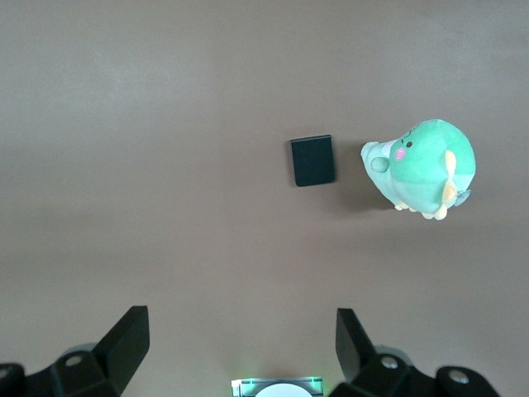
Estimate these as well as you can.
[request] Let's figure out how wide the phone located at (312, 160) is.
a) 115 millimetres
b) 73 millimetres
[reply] b)
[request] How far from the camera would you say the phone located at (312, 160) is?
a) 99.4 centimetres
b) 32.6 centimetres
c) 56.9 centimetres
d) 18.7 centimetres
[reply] c)
